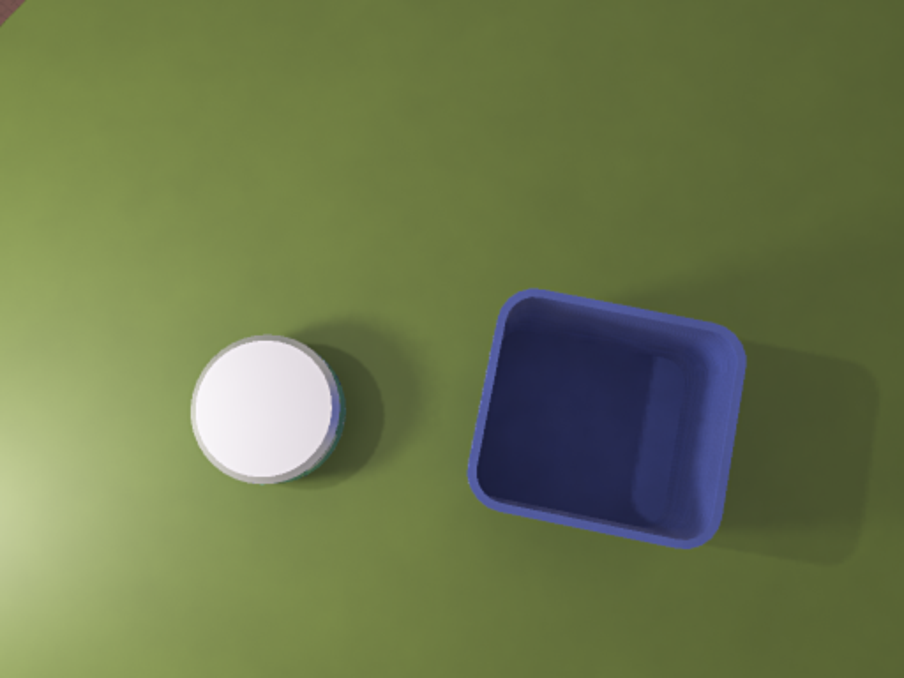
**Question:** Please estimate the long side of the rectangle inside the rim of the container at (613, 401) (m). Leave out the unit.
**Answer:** 0.114

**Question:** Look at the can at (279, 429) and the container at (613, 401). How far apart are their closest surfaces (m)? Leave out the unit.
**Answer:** 0.077

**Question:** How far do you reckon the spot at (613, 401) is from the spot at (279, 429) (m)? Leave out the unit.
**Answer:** 0.196

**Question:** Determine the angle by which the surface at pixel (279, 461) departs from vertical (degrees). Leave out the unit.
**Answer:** 90

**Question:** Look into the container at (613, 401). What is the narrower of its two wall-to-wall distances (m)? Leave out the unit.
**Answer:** 0.101

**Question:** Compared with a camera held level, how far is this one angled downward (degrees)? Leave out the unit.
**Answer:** 82

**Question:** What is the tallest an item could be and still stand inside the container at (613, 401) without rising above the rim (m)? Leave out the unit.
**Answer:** 0.106

